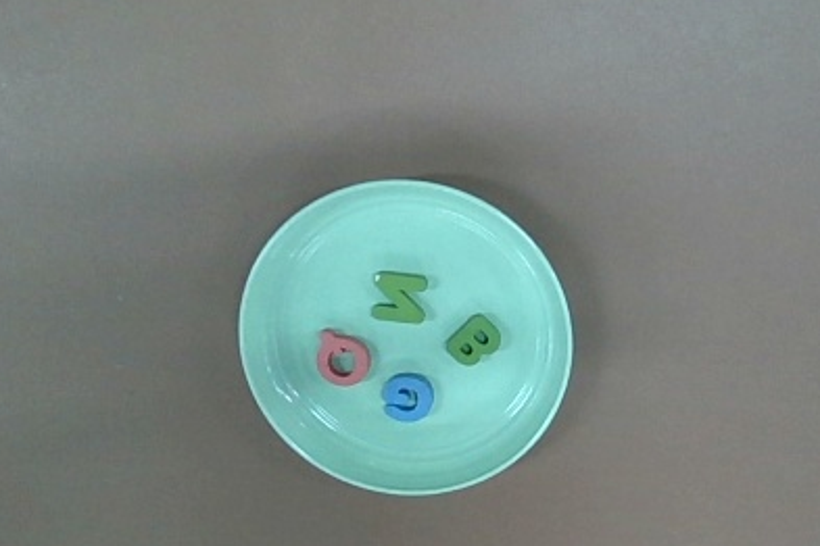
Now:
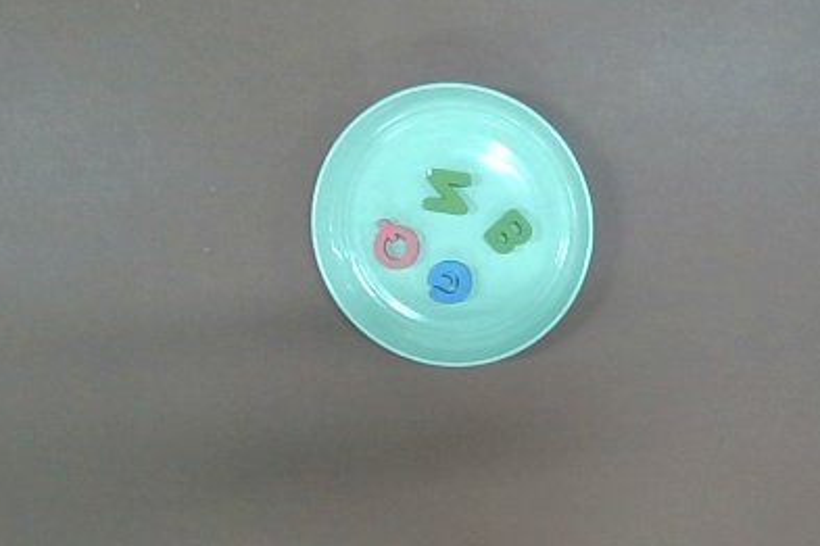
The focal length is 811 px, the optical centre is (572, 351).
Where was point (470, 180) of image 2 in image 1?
[426, 283]
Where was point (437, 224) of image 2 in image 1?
[389, 333]
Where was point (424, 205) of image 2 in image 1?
[373, 312]
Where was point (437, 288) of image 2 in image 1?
[393, 405]
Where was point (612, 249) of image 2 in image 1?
[595, 352]
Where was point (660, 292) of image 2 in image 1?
[651, 397]
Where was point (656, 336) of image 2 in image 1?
[647, 444]
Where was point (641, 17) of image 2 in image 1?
[622, 86]
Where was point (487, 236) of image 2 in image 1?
[449, 345]
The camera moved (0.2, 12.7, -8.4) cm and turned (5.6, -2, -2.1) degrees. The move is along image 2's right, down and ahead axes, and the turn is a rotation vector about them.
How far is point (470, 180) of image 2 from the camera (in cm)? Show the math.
In image 1: (426, 283)
Lens distortion: small
Without the rotation = (426, 283) rotated by (-5.6, 2, 2.1) degrees = (457, 358)
Shift in y = 358 − 180 = 178 px
Pixels from centre = 358 − 351 = 7 px
Depth = (focal length × move down − pixels from centre × move ahead) / shift = (811 × 12.7 − 7 × (-8.4)) / 178 = (10299.7 − (-58.8)) / 178 = 10358.5 / 178 = 58.2 cm
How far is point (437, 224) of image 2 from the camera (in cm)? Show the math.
In image 1: (389, 333)
Lens distortion: small
Without the rotation = (389, 333) rotated by (-5.6, 2, 2.1) degrees = (418, 406)
Shift in y = 406 − 224 = 182 px
Pixels from centre = 406 − 351 = 55 px
Depth = (focal length × move down − pixels from centre × move ahead) / shift = (811 × 12.7 − 55 × (-8.4)) / 182 = (10299.7 − (-462)) / 182 = 10761.7 / 182 = 59.1 cm
